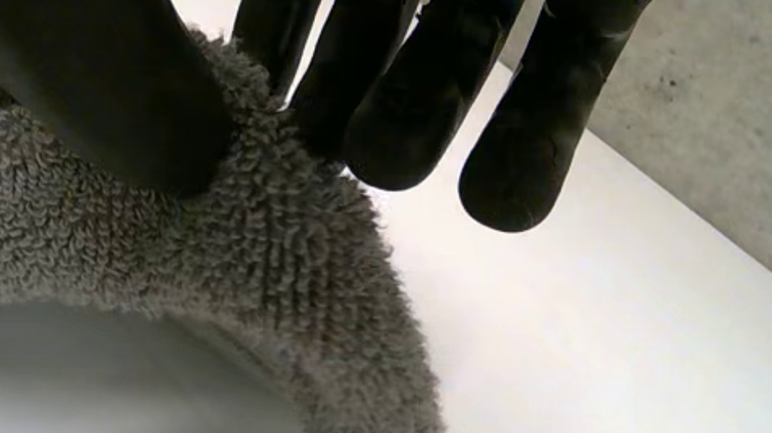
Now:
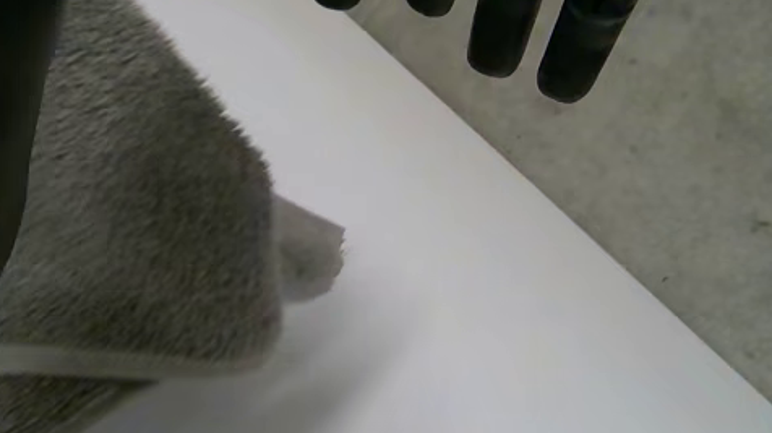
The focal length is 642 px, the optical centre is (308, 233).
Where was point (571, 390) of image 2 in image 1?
[715, 389]
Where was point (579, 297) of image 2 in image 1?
[711, 292]
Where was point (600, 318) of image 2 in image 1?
[736, 313]
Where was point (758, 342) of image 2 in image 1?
out of view
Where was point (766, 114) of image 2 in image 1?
out of view
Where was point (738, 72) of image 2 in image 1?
out of view
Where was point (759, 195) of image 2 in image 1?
out of view
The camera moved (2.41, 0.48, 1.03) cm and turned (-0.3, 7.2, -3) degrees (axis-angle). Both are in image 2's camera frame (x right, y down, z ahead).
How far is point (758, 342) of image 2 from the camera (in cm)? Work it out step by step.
Match in image 1: out of view, so can't triangulate
Depth ≈ 56.7 cm
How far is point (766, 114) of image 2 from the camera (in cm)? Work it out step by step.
Match in image 1: out of view, so can't triangulate
Depth ≈ 52.1 cm
